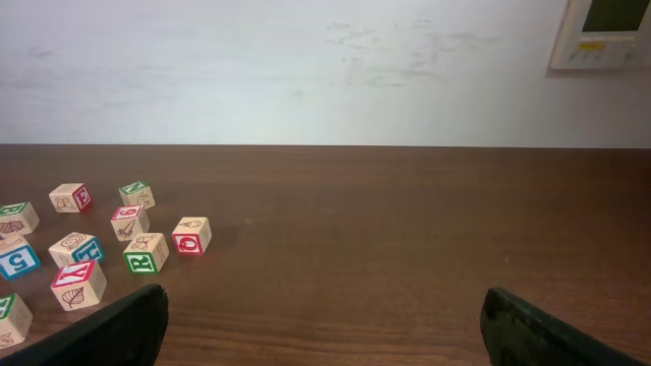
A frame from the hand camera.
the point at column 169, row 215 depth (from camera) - 0.440 meters.
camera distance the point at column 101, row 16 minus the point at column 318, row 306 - 0.241 meters.
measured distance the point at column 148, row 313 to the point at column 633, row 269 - 0.447 meters.
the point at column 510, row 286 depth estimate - 0.322 meters.
